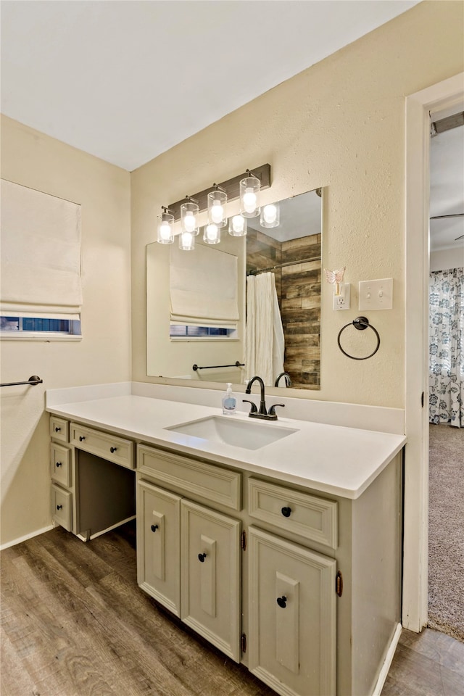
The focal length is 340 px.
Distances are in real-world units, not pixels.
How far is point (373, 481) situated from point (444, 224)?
12.3 ft

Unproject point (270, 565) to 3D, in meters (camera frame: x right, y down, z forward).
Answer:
(0.12, 0.68, 1.07)

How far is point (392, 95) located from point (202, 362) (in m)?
1.58

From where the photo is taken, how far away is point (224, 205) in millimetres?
1968

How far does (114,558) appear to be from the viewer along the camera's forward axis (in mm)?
1862

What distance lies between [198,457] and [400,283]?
1064mm

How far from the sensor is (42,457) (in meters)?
2.12

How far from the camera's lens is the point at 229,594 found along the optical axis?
1175mm

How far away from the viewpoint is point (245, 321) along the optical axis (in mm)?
1899

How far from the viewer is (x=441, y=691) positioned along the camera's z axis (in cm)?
114

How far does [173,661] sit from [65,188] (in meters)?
2.52

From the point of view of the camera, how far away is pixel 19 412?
2006mm

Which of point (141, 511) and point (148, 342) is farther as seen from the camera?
point (148, 342)

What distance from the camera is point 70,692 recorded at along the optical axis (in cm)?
114

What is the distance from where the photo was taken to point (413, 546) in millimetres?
1361

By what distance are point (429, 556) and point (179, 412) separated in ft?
5.20

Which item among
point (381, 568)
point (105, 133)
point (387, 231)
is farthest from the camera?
point (105, 133)

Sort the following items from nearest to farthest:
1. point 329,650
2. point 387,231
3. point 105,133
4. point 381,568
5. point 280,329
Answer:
point 329,650 → point 381,568 → point 387,231 → point 280,329 → point 105,133

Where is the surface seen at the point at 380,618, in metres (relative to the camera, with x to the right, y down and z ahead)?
(0.51, 0.92, 1.16)

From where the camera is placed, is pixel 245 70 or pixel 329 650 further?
pixel 245 70

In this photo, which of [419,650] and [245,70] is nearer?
[419,650]

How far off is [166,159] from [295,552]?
237 cm

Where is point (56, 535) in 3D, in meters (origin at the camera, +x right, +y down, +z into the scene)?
(-1.08, 1.15, 2.09)
